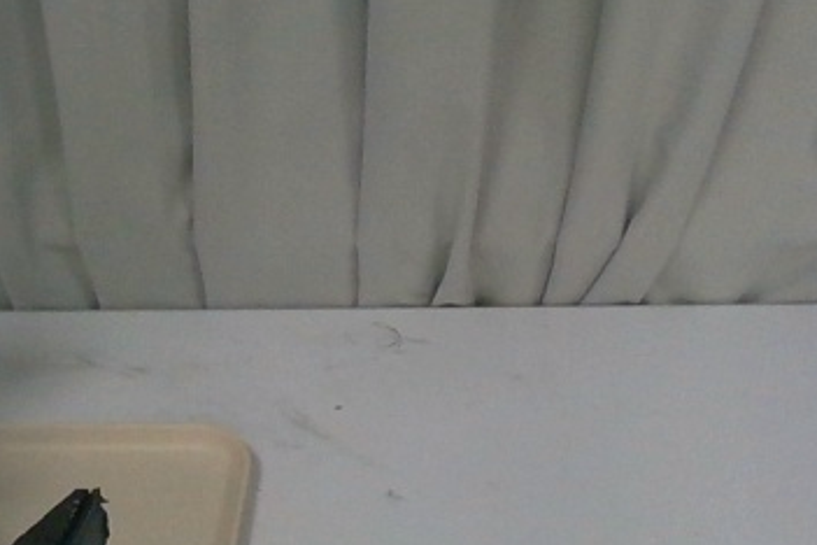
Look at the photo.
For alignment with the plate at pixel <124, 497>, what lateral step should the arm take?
13.3cm to the left to line up with the plate at pixel <124, 497>.

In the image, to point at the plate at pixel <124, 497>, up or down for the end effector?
Should be down.

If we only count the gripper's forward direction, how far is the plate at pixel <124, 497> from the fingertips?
27.3cm forward.

